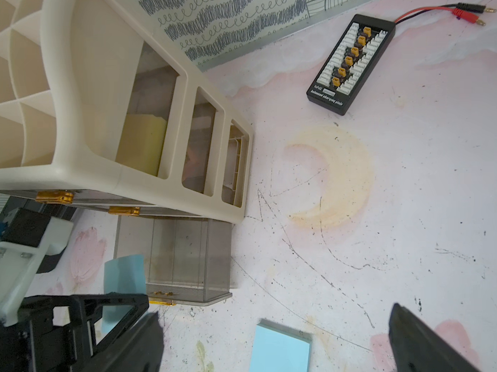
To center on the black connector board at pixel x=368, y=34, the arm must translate right.
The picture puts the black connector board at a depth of 362 millimetres.
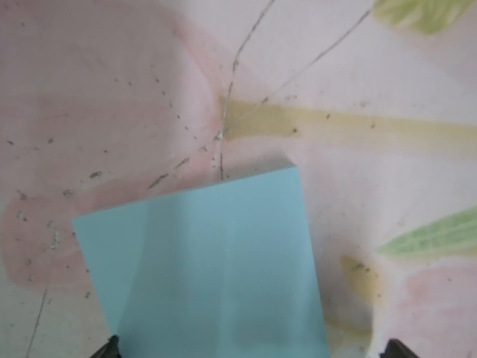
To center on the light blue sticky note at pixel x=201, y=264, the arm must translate left.
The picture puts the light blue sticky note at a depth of 90 millimetres.
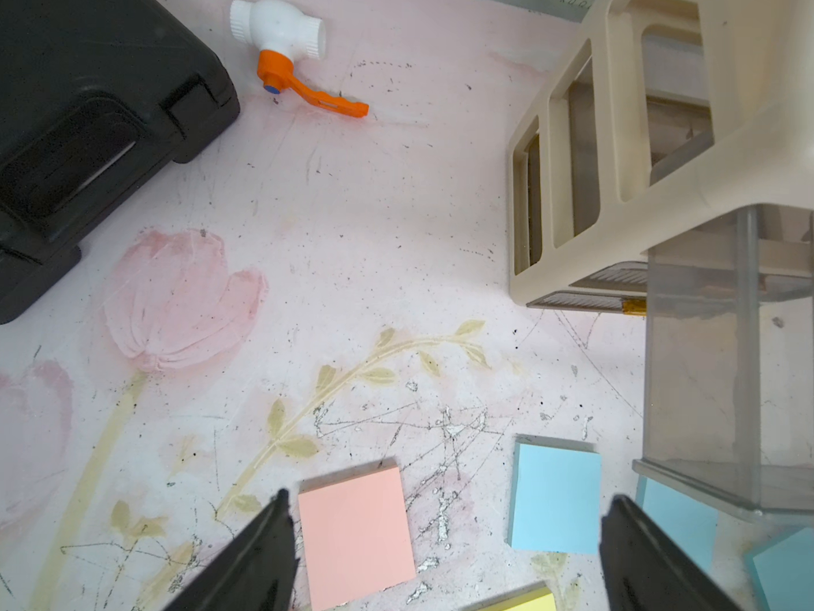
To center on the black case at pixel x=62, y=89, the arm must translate left.
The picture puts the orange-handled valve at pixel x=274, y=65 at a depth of 325 millimetres.
